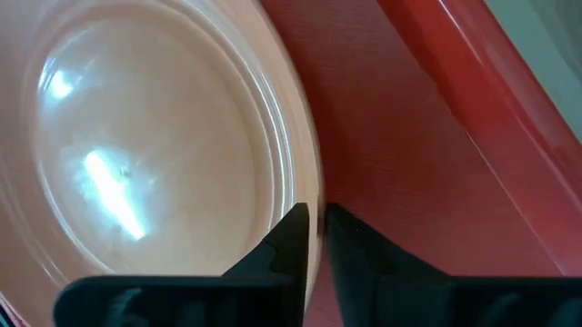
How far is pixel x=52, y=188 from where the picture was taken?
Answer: Its depth is about 17.8 cm.
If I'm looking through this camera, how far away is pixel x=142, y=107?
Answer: It's about 14.1 cm away.
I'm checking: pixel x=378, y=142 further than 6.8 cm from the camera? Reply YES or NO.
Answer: YES
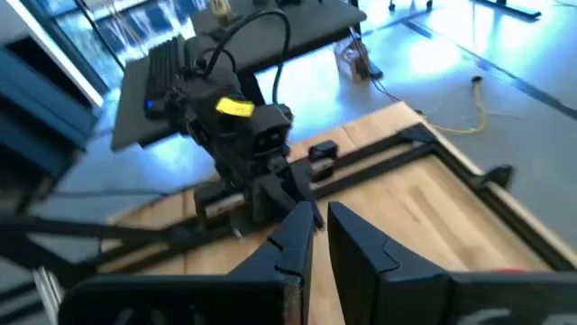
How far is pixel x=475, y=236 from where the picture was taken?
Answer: Its depth is about 45.7 cm.
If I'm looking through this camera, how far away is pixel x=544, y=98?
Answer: It's about 176.3 cm away.
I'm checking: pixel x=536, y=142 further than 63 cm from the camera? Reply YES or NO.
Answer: YES
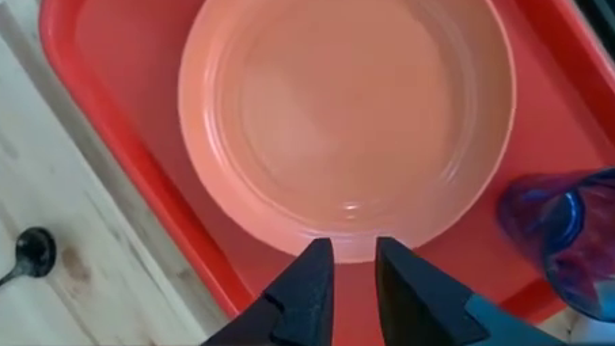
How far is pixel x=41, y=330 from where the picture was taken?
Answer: Its depth is about 40.2 cm.
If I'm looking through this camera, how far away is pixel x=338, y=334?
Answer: It's about 37.7 cm away.
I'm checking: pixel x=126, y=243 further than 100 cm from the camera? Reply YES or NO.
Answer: NO
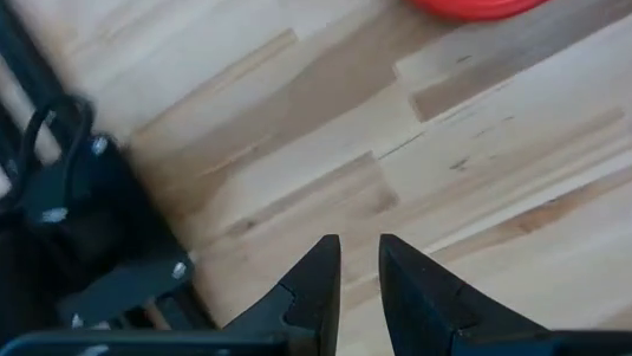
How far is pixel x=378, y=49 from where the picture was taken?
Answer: Its depth is about 25.5 cm.
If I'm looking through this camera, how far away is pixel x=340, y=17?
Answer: It's about 25.5 cm away.
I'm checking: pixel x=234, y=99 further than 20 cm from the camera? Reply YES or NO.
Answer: YES
